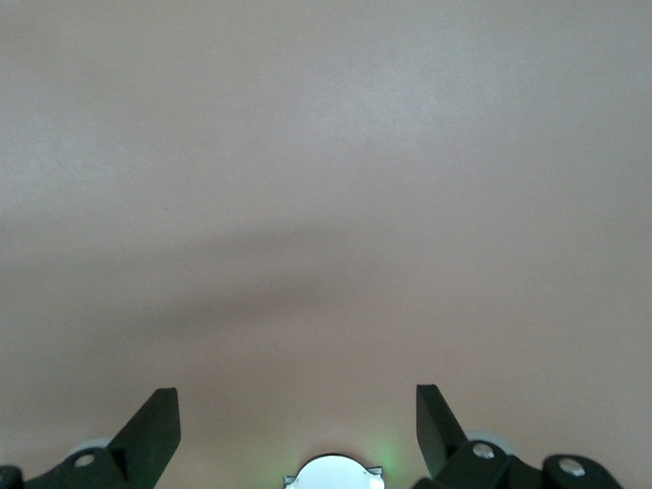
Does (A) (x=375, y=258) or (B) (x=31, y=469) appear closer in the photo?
(A) (x=375, y=258)

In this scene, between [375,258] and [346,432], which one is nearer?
[375,258]

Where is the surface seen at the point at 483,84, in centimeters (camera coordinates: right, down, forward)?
(23.6, -23.8, 59.9)

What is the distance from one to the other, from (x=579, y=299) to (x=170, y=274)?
2.241 feet

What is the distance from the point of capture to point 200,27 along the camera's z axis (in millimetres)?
590

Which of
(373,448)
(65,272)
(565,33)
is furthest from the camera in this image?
(373,448)

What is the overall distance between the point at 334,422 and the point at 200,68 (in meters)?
0.632

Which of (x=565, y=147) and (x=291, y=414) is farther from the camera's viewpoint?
(x=291, y=414)

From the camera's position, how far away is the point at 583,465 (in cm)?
9.4

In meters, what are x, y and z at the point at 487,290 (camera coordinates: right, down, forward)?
(0.268, 0.076, 0.665)

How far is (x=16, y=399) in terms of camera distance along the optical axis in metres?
0.727

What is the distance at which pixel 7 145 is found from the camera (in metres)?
0.632

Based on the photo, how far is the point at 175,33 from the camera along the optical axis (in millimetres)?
593

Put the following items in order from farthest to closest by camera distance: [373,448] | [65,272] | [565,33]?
[373,448] > [65,272] > [565,33]

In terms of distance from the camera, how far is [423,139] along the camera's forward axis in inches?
24.29

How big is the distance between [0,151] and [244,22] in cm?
43.7

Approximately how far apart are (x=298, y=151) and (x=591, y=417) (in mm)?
690

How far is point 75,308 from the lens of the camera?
0.688 m

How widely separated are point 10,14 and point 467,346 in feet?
2.881

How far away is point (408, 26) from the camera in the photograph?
0.584m

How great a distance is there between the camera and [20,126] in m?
0.626

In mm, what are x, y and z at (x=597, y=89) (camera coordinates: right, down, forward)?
(406, -232, 597)

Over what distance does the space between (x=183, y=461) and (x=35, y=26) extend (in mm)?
762
